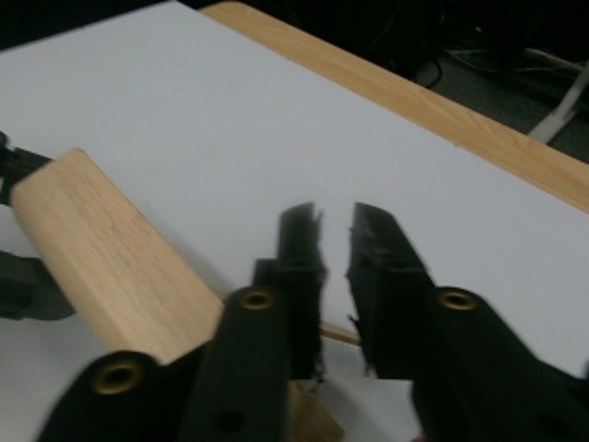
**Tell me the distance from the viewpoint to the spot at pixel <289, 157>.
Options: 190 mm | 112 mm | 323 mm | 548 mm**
323 mm

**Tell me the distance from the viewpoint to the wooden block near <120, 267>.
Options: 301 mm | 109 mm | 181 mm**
109 mm

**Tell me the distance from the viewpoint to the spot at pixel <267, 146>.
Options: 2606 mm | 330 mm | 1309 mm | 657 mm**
330 mm

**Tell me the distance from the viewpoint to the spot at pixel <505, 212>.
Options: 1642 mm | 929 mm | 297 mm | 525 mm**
297 mm

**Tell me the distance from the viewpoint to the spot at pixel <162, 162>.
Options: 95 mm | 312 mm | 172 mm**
312 mm

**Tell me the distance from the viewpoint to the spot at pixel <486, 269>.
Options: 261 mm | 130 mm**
261 mm

